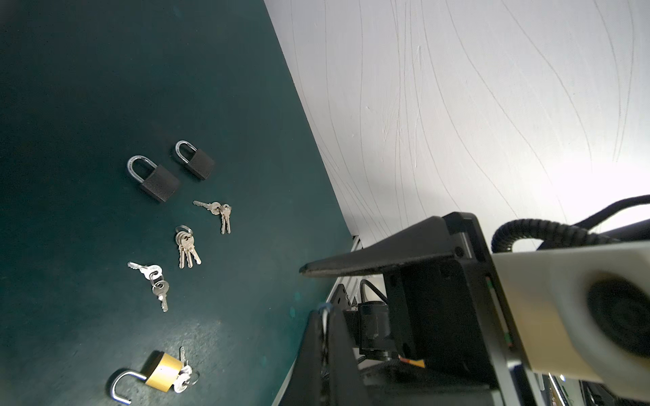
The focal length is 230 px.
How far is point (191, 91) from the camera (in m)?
0.330
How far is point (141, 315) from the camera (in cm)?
22.2
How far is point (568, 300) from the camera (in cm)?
8.2
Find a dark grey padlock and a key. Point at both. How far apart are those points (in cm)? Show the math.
Dark grey padlock: pixel (161, 183), depth ≈ 25.5 cm
Key: pixel (159, 289), depth ≈ 23.9 cm
Difference across the image ≈ 10.5 cm
Depth difference = 25.5 - 23.9 = 1.6 cm
Total distance = sqrt(difference across the image^2 + depth difference^2) = sqrt(10.5^2 + 1.6^2) = 10.6 cm
